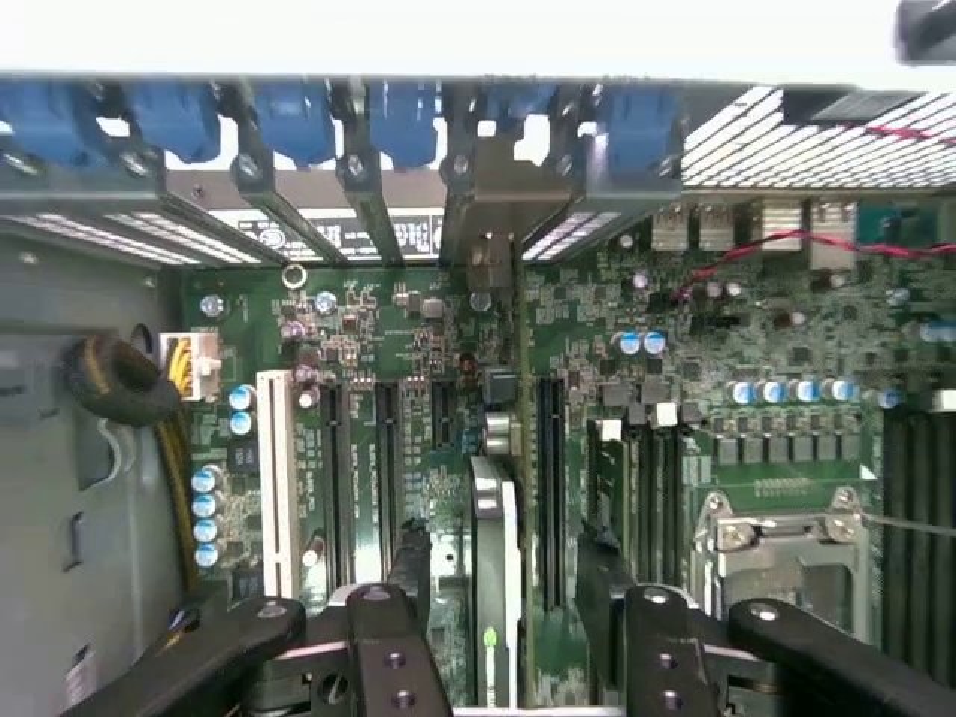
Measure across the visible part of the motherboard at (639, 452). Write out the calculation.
Physical size: about 29.5 cm
Edge pixels: (193, 513), (945, 412)
Apparent size = sqrt((945 - 193)^2 + (513 - 412)^2) = 759 px
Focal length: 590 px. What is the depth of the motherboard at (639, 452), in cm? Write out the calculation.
Depth = focal length * physical size / apparent size = 590 * 29.5 / 759 = 22.9 cm
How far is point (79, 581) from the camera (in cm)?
16.3
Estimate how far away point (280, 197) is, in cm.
12.0
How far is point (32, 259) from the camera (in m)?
0.144
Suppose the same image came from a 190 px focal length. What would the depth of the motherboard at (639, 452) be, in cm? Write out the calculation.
Depth = focal length * physical size / apparent size = 190 * 29.5 / 759 = 7.4 cm
